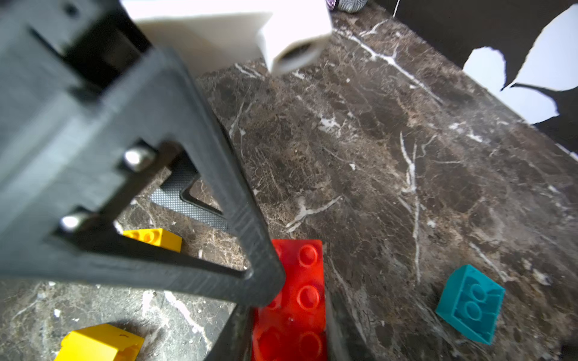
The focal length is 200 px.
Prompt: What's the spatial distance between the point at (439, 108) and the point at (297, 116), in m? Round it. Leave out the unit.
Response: 0.20

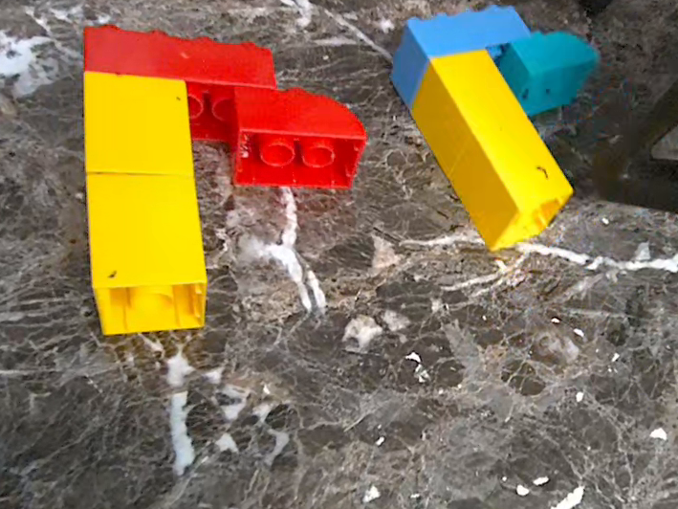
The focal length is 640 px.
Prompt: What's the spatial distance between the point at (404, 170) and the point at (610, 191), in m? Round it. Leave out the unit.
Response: 0.09

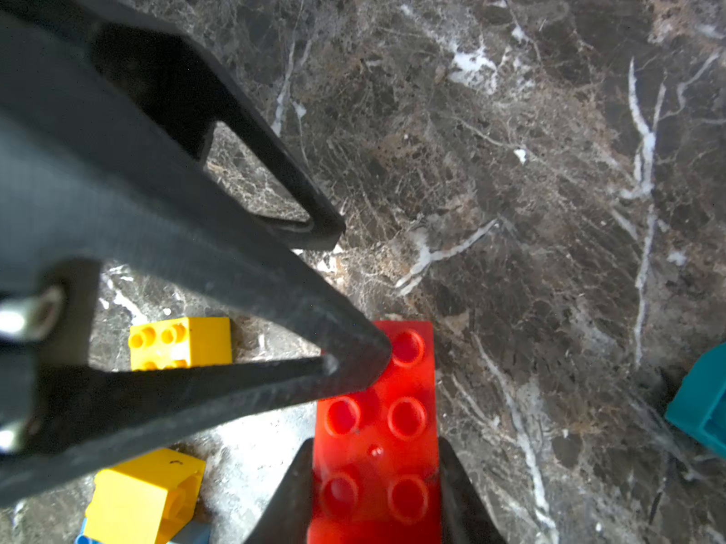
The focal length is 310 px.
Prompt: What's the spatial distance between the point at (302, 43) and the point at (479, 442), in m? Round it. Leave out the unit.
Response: 0.26

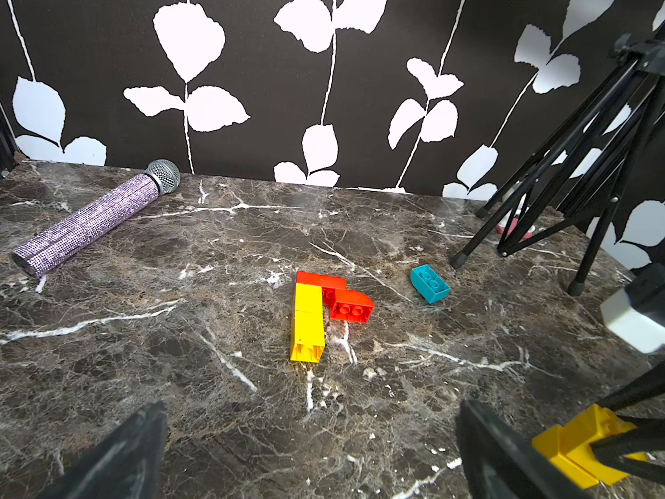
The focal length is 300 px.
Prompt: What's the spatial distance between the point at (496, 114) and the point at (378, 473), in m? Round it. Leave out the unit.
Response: 0.63

